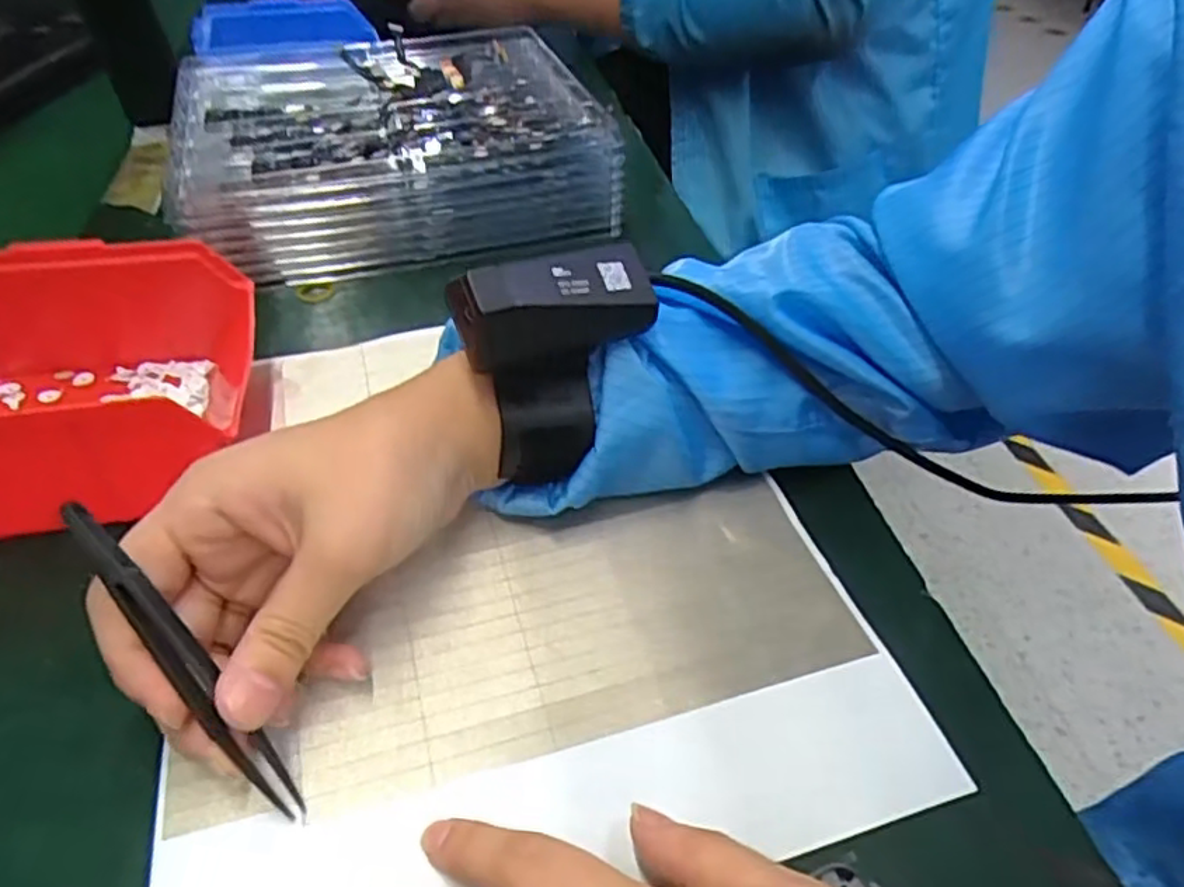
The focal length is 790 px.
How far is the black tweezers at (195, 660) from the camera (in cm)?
23.3
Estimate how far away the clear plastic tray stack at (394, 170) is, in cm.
52.9
